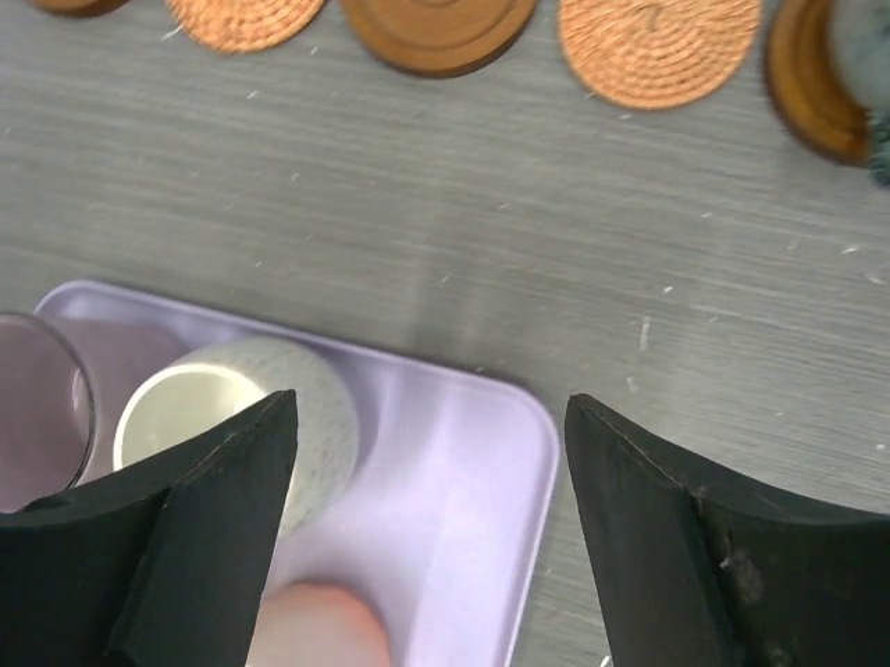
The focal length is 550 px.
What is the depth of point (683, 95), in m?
0.267
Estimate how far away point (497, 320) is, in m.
0.286
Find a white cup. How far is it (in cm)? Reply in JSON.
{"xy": [217, 381], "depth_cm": 22.1}
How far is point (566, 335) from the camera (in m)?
0.281
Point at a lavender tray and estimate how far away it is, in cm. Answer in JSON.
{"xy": [431, 535], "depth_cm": 28.9}
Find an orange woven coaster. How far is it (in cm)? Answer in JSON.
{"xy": [644, 54], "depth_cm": 26.9}
